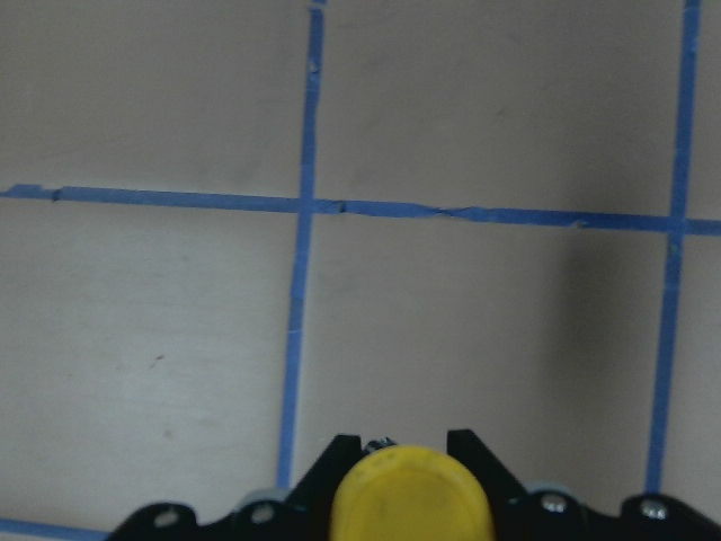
- Are the camera and point x=375, y=388 separated by more than 10 cm? Write 1 for yes and 0 for no.
- 1
- Are the camera and point x=353, y=173 separated by more than 50 cm? Write 1 for yes and 0 for no.
- 0
- Are the camera and point x=648, y=397 separated by more than 24 cm? Write 1 for yes and 0 for no.
- 1
- Are the camera and point x=643, y=113 separated by more than 70 cm? Write 1 for yes and 0 for no.
- 0
- Are the camera and point x=640, y=188 separated by more than 80 cm? Write 1 for yes and 0 for no.
- 0
- Are the camera and point x=62, y=52 separated by more than 50 cm? Write 1 for yes and 0 for no.
- 0
